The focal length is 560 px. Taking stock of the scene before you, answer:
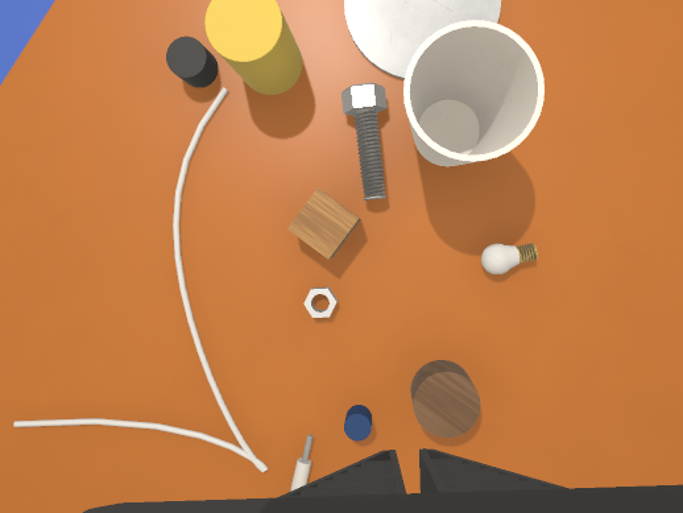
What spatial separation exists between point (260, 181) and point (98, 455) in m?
0.22

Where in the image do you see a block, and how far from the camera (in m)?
(323,223), 0.350 m

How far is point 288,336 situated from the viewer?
387 millimetres

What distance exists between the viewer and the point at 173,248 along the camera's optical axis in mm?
391

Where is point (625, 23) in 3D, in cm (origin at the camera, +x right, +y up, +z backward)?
(18.7, 15.4, -36.1)

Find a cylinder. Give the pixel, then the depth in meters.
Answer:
(445, 398), 0.349 meters

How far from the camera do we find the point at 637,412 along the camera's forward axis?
0.37 metres

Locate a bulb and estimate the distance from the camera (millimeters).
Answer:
(506,256), 355 millimeters

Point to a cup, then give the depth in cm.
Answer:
(472, 92), 34.4 cm

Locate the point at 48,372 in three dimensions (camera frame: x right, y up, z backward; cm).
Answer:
(-20.6, -8.1, -40.2)

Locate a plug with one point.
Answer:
(302, 467)

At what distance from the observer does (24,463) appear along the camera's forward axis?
406 millimetres

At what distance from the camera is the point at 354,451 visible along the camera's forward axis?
0.39 meters

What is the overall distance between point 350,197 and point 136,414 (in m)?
0.21

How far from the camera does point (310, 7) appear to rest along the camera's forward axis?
37.6cm

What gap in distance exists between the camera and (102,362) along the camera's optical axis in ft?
1.31

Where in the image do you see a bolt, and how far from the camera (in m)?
(368, 136), 0.359 m

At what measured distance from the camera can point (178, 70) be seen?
35.9 cm
